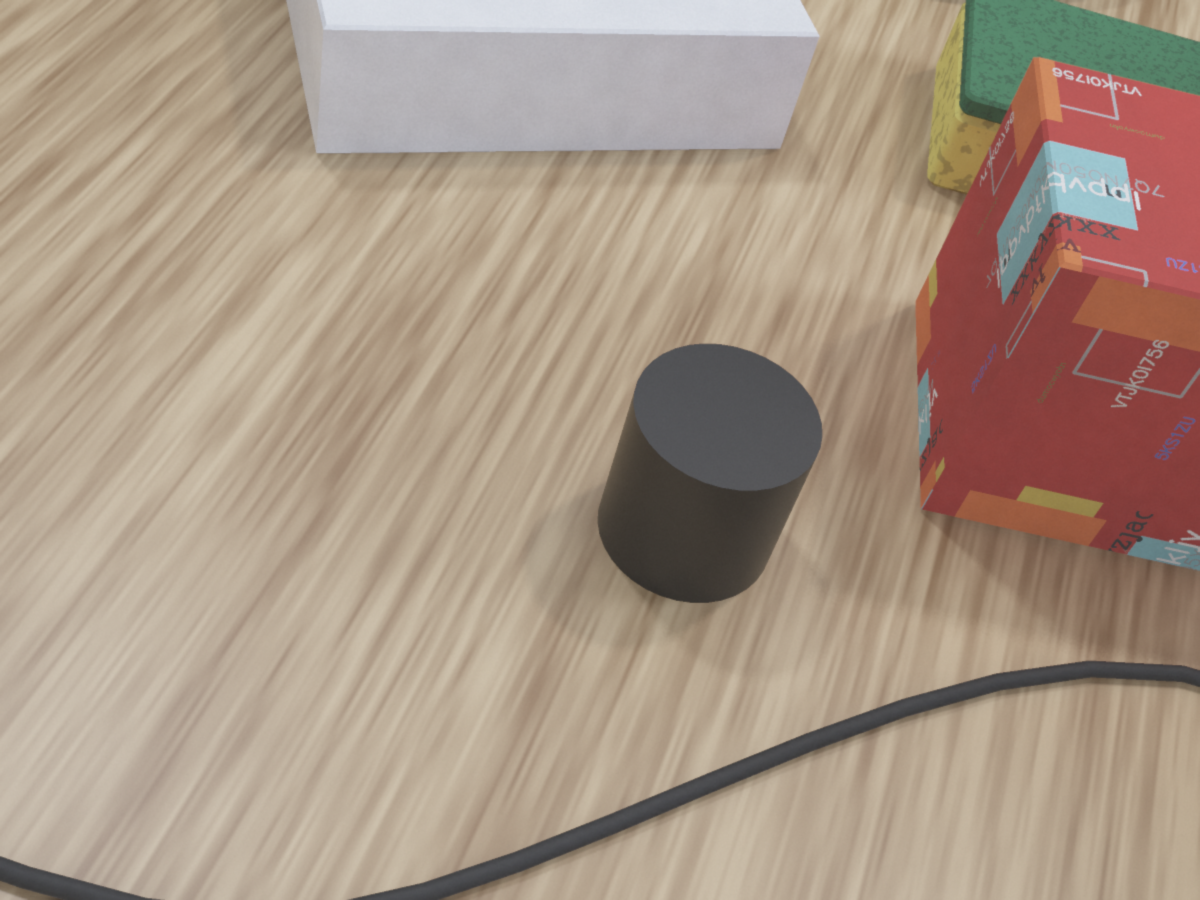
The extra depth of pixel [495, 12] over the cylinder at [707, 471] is 8cm.
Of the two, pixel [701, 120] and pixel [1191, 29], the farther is pixel [1191, 29].
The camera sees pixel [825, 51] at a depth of 43cm.
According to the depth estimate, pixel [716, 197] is 38cm from the camera.
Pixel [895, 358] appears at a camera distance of 36cm.
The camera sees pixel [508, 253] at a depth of 35cm.
